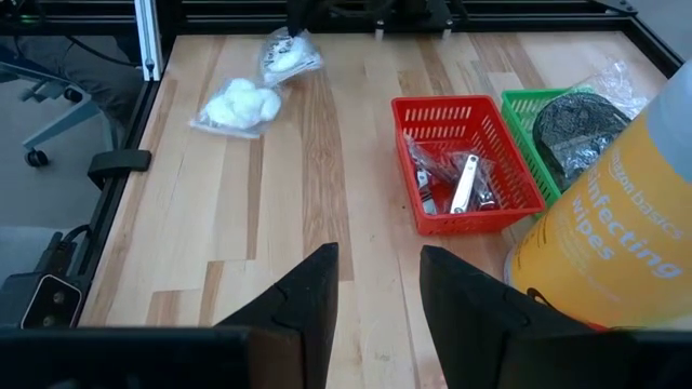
Q: Looking at the frame, which way is the green tray @ (x=524, y=103) from the yellow wipes cylinder @ (x=599, y=260), up or down?
A: up
Q: Tell me if the fingertips are on the left or right side of the yellow wipes cylinder @ (x=599, y=260) as seen in the image.
A: left
Q: Would carrying the green tray @ (x=524, y=103) to the yellow wipes cylinder @ (x=599, y=260) move it farther from the camera or closer to the camera?
A: closer
Q: If the goal is clearance from the green tray @ (x=524, y=103), is the correct sideways move for the gripper right or left?
A: left
